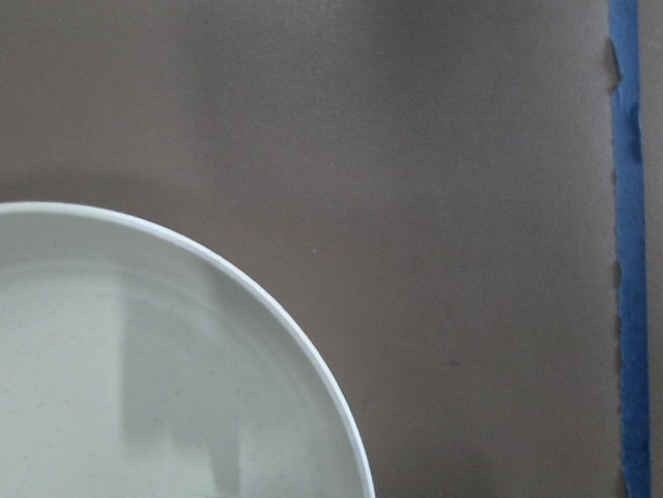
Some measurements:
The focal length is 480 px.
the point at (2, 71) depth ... 16.7 centimetres
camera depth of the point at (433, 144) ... 16.7 centimetres
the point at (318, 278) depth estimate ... 16.8 centimetres
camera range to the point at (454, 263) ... 16.7 centimetres
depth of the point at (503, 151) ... 16.7 centimetres
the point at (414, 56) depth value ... 16.7 centimetres
